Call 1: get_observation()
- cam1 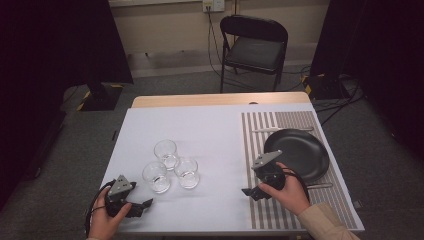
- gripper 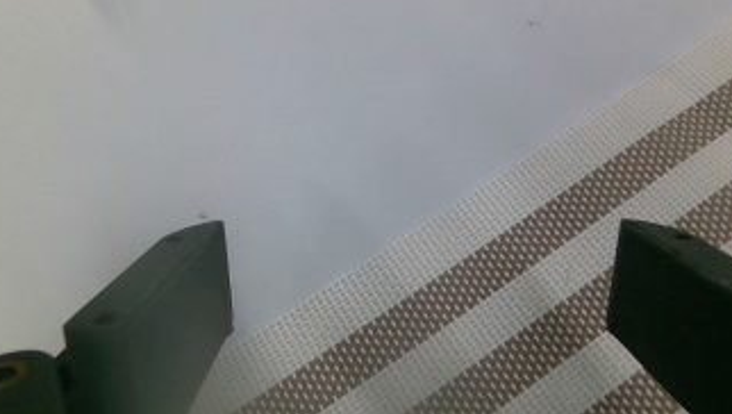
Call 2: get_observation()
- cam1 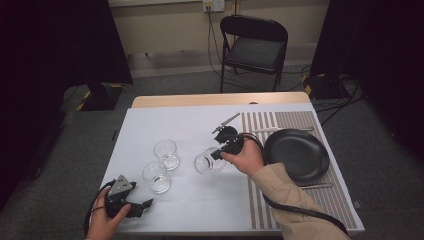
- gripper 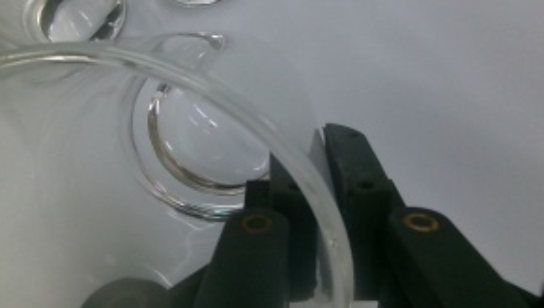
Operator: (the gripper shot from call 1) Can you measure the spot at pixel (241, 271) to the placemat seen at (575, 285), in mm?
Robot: 88 millimetres
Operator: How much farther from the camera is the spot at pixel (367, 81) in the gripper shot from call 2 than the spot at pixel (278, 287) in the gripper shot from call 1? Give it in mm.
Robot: 66 millimetres
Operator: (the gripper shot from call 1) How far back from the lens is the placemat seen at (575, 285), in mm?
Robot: 125 millimetres
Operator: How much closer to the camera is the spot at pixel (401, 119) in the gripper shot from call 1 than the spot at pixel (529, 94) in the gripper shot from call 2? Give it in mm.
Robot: 33 millimetres
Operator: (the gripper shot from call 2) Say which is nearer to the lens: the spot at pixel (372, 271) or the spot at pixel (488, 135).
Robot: The spot at pixel (372, 271)
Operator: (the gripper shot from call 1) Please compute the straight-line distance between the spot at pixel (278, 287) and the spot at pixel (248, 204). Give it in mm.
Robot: 27 millimetres
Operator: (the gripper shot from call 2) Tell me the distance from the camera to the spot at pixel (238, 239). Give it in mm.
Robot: 70 millimetres
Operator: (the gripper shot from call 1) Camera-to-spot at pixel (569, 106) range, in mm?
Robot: 144 millimetres
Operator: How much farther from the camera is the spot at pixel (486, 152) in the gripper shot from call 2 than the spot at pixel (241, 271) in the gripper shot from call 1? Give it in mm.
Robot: 43 millimetres
